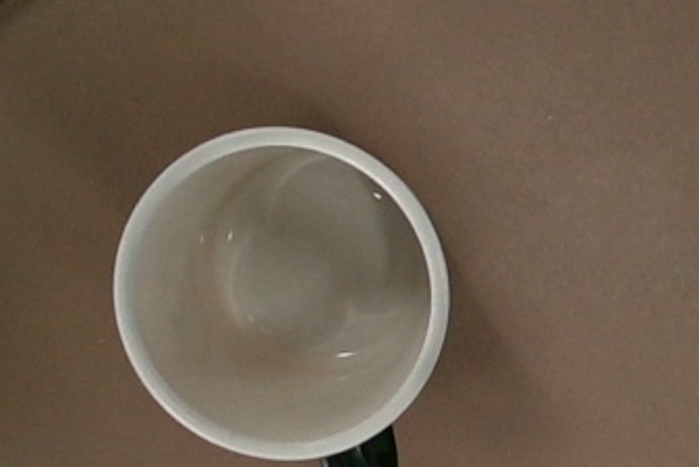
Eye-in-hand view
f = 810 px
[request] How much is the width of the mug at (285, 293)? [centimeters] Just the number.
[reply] 10.0
